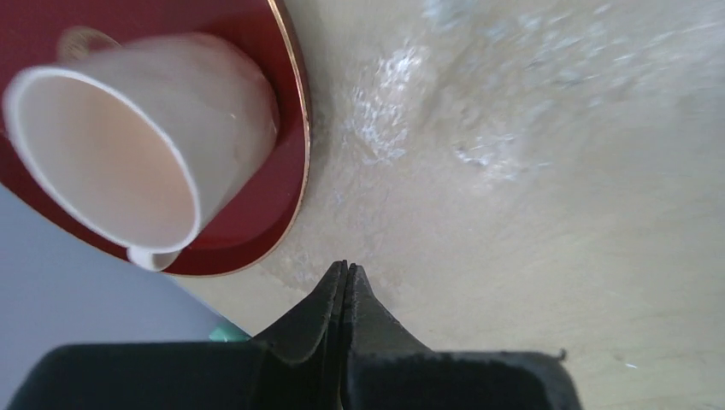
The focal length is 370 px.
the white mug near <190, 125> longest visible dimension = 0.111 metres
more distant: the white mug near <190, 125> or the red plate near <245, 232> = the red plate
measured distance the white mug near <190, 125> to the red plate near <245, 232> = 0.153 metres
